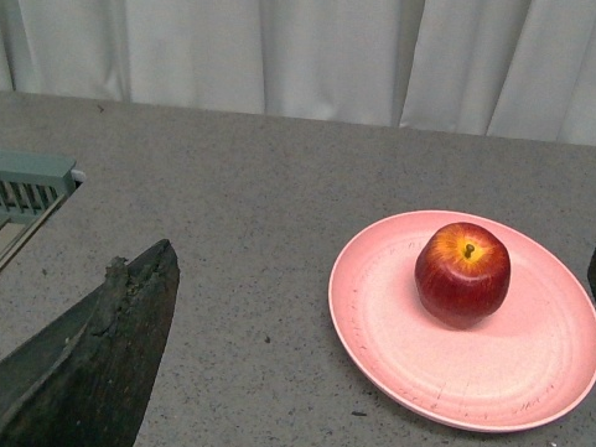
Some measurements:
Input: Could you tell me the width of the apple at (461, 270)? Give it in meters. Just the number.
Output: 0.075
